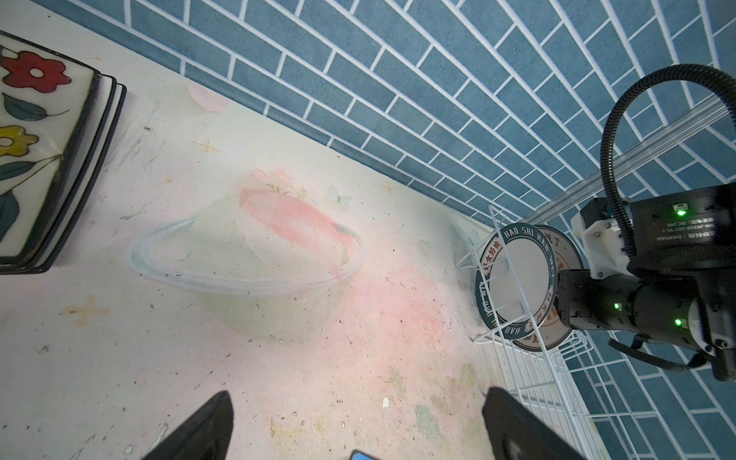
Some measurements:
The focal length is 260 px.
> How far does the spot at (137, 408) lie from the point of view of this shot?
That's 0.188 m.
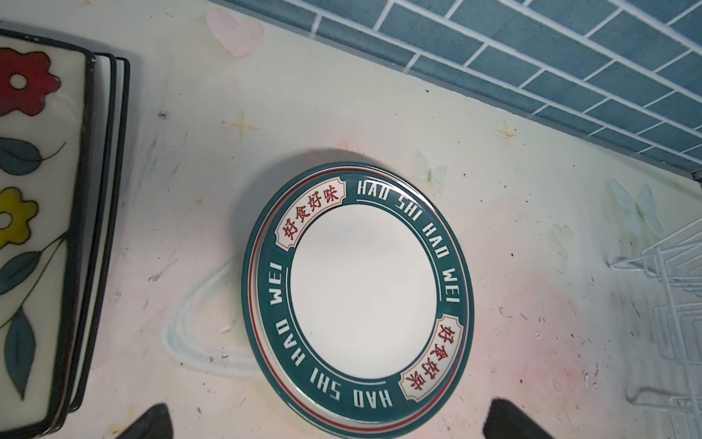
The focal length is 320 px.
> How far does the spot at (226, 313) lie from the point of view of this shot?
That's 0.227 m.
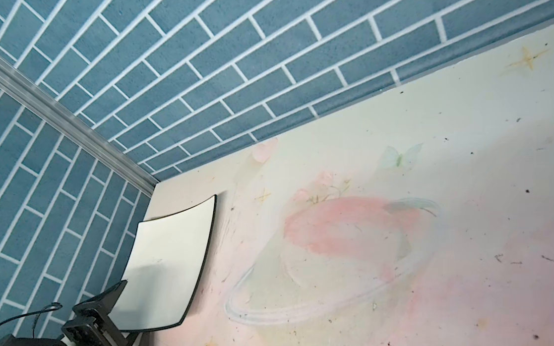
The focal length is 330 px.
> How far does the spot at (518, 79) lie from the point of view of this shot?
That's 0.409 m.
